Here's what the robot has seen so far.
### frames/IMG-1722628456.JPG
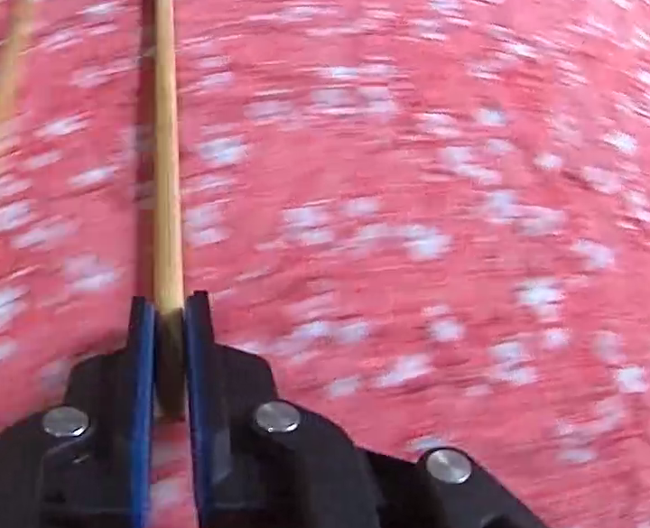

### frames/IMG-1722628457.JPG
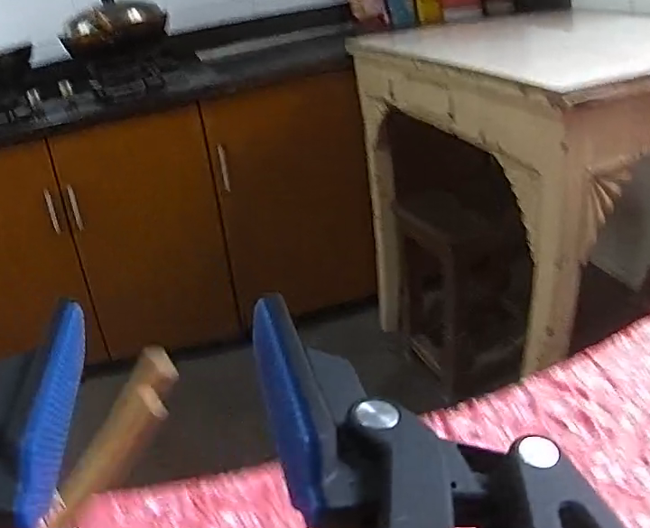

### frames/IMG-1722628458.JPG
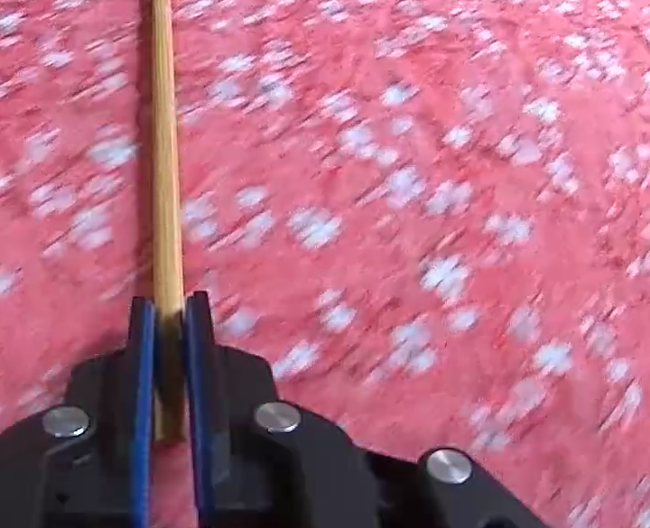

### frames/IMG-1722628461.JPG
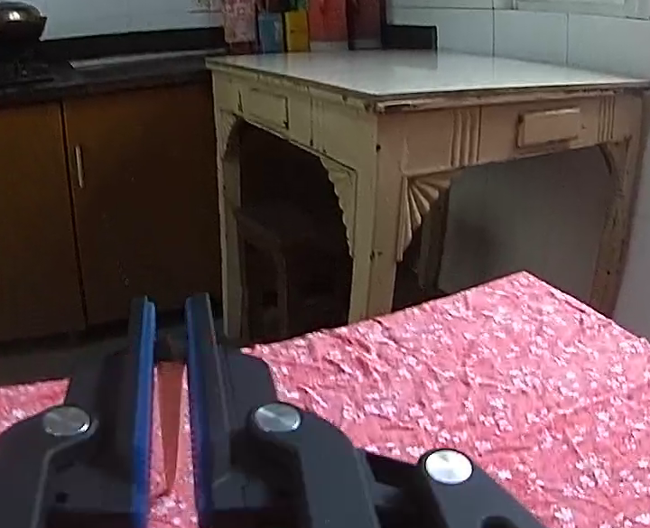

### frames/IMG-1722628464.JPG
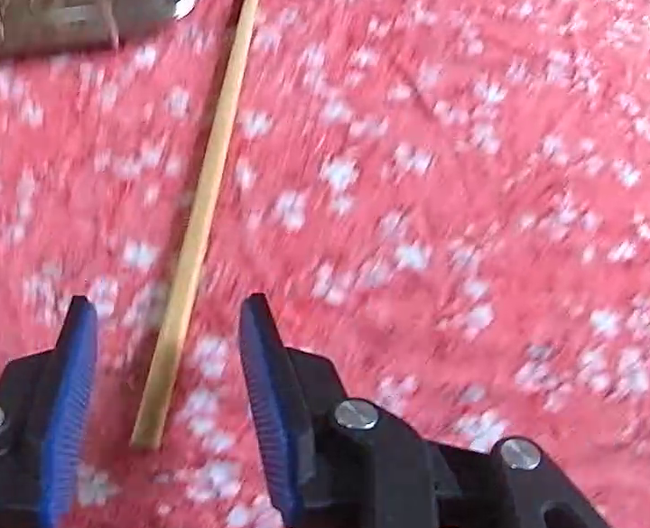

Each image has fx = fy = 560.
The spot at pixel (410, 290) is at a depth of 15.2 cm.
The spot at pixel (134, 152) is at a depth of 17.1 cm.
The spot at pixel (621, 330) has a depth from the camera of 14.9 cm.
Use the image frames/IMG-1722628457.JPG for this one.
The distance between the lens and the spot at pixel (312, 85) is 126.6 cm.
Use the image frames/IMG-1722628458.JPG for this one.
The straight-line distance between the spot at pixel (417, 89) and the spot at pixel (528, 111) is 3.9 cm.
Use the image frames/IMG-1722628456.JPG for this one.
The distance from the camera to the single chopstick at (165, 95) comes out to 15.5 cm.
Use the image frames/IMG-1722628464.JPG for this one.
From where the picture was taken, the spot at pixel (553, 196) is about 17.3 cm away.
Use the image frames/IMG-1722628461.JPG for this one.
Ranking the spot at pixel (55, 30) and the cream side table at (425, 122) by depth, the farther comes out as the spot at pixel (55, 30).
